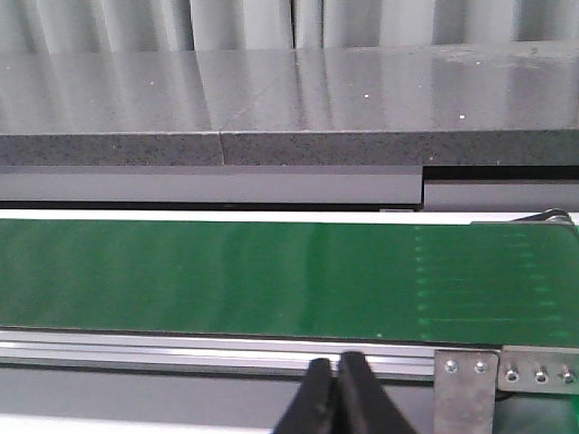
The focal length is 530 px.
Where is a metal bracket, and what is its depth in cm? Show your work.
Position in the image: (465, 373)
Opposite edges: (435, 398), (494, 398)
Span in pixels = 494 − 435 = 59 px
True span ≈ 3.1 cm
Distance from the camera = focal length × true span ÷ span in pixels = 530 × 3.1 ÷ 59 = 27.8 cm
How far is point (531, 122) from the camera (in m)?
0.526
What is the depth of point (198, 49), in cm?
101.9
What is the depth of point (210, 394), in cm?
36.0
